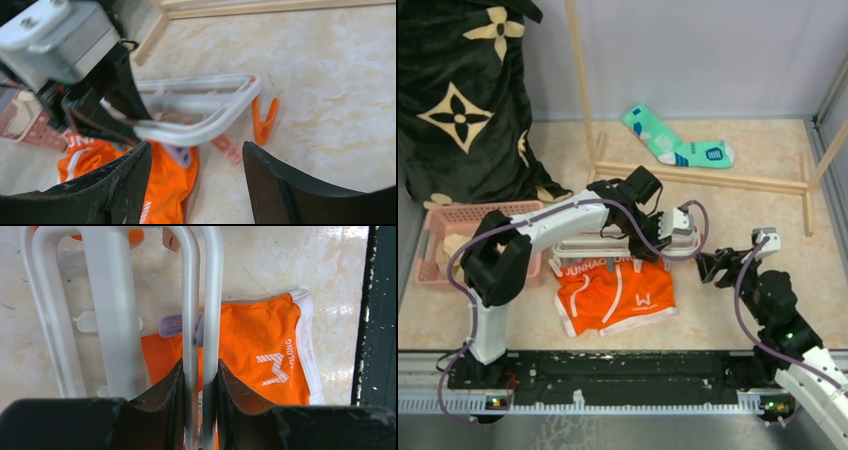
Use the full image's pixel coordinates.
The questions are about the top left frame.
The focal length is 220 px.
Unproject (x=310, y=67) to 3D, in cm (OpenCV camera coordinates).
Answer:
(14.7, -5.8, 28.2)

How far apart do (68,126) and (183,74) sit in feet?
0.716

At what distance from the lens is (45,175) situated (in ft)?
1.466

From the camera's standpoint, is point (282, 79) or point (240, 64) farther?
point (240, 64)

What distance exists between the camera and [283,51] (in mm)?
316

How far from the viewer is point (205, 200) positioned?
0.264 metres

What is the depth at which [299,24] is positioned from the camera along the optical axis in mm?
325

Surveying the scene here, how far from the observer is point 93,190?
0.071 metres

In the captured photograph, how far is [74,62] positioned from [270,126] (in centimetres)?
21.2

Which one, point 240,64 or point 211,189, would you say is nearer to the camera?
point 211,189

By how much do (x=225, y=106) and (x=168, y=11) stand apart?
37.3 cm

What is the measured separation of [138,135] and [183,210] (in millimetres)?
115

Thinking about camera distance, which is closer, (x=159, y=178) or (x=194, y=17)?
(x=159, y=178)

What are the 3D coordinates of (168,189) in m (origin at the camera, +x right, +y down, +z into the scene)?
(-0.038, 0.099, 0.284)

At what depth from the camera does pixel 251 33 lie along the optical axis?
364 mm

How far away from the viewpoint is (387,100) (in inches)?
8.74

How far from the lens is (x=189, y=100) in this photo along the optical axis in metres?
0.245
